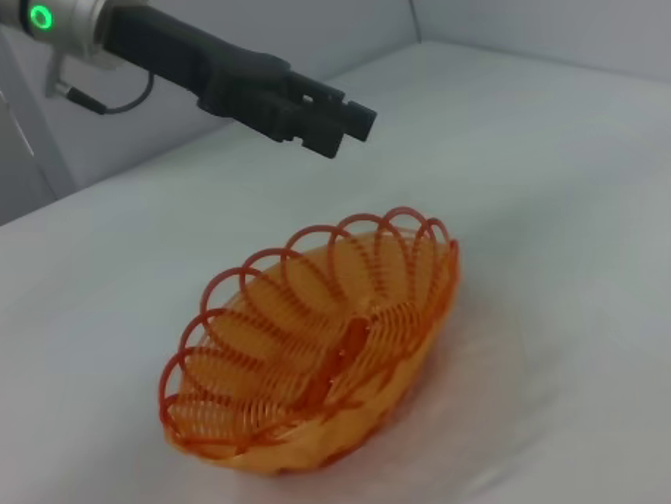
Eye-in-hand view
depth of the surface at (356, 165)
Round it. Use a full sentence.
The surface at (356, 165) is at a depth of 69 cm.
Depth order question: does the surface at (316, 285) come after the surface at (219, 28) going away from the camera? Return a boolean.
False
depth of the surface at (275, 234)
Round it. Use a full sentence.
In camera coordinates, the surface at (275, 234) has a depth of 63 cm.
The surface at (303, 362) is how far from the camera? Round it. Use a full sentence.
The image puts the surface at (303, 362) at a depth of 45 cm.
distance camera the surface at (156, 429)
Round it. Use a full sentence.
The surface at (156, 429) is at a depth of 46 cm.
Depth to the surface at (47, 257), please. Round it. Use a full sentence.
Looking through the camera, the surface at (47, 257) is about 72 cm away.
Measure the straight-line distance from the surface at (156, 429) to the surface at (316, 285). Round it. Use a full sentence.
A string stretched from the surface at (156, 429) to the surface at (316, 285) would measure 11 cm.
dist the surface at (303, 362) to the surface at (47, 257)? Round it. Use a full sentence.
A string stretched from the surface at (303, 362) to the surface at (47, 257) would measure 35 cm.
